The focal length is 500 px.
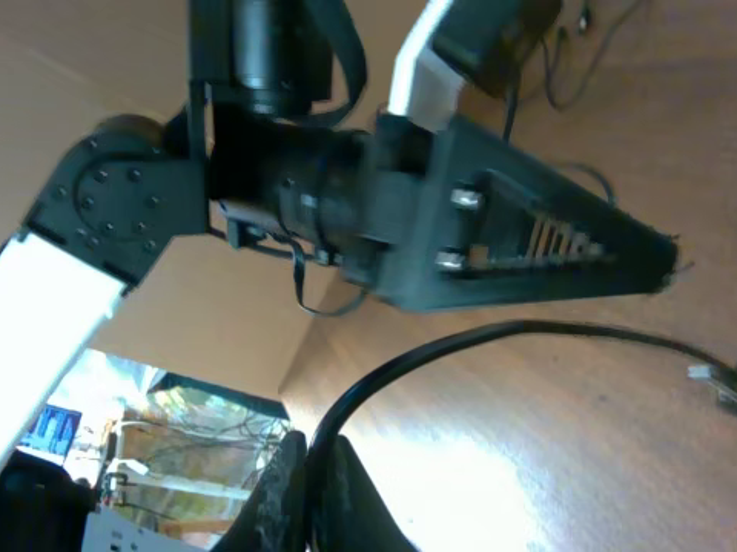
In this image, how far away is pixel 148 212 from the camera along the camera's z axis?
0.680ft

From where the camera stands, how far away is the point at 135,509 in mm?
1973

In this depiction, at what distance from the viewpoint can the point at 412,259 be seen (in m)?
0.168

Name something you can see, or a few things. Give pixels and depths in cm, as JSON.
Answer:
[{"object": "small plug", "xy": [734, 387], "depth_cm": 36.5}]

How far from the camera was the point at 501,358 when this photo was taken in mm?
544

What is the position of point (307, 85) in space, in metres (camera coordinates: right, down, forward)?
(-0.027, -0.085, 0.220)

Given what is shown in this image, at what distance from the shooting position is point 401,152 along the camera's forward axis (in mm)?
173

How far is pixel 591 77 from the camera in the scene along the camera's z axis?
58.1 centimetres

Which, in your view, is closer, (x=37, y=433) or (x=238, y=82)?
(x=238, y=82)

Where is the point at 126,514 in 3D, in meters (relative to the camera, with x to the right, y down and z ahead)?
(-0.978, 0.967, 1.923)

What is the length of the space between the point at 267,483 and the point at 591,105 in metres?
0.600

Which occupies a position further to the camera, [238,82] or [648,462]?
[648,462]

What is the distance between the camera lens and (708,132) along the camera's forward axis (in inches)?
17.59

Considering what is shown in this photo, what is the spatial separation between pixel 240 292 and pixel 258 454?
2072 mm

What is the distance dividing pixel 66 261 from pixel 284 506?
192mm

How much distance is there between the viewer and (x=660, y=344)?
1.364ft

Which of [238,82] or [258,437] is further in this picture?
[258,437]

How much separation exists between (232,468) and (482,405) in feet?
7.947
